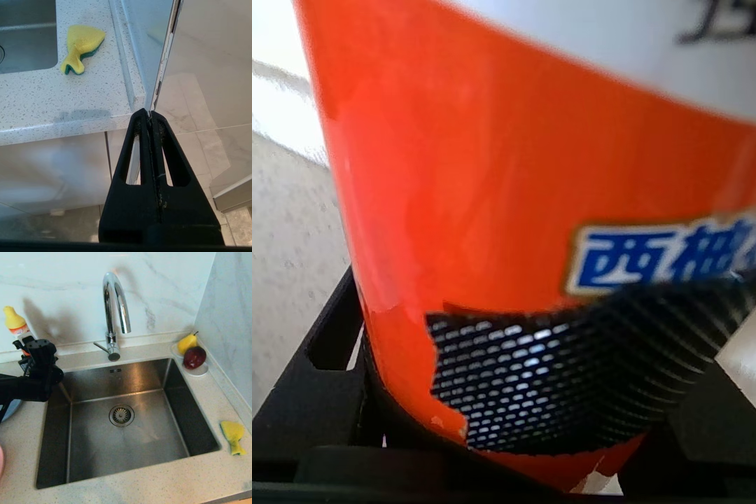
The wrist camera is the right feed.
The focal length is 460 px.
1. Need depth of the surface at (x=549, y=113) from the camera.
4.1 cm.
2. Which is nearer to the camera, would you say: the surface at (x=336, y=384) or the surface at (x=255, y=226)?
The surface at (x=336, y=384).
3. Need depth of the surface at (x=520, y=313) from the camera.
5.4 cm.
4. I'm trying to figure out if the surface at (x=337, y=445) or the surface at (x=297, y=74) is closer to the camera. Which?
The surface at (x=337, y=445).
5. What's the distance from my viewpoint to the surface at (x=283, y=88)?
23.0 cm.
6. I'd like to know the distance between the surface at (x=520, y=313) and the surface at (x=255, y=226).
20.8 cm.
